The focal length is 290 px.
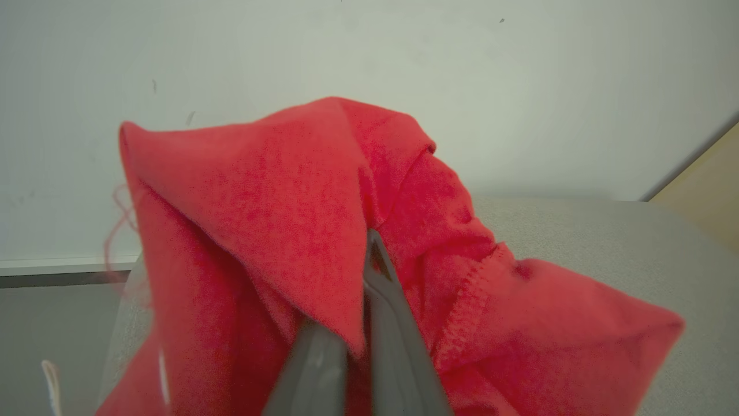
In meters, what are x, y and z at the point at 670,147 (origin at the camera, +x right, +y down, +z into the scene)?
(0.625, -0.171, 0.535)

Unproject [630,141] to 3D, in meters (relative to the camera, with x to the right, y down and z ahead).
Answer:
(0.502, -0.170, 0.505)

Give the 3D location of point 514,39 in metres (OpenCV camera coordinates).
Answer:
(0.191, -0.249, 0.352)

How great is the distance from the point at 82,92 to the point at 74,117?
1.50 inches

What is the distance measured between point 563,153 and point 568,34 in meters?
0.212

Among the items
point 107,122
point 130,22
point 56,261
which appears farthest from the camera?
point 56,261

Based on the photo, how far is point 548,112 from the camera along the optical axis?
1.425 ft

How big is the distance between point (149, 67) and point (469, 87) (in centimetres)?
40.1

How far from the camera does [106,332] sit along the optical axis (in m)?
0.430

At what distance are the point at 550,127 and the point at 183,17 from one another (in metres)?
0.530

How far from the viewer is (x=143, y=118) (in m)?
0.341

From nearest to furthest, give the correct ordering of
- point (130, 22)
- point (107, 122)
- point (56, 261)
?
1. point (130, 22)
2. point (107, 122)
3. point (56, 261)

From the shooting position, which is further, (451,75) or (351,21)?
(451,75)

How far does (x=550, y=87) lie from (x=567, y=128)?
98mm

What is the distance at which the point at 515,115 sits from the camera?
431mm

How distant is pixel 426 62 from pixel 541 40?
157mm

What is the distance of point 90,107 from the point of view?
319 millimetres

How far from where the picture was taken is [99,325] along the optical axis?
43.3 cm

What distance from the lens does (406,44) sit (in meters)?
0.342

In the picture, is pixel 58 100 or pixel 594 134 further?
pixel 594 134

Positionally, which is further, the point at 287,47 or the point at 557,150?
the point at 557,150

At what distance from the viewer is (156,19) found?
0.901ft

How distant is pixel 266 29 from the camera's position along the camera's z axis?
1.002 ft
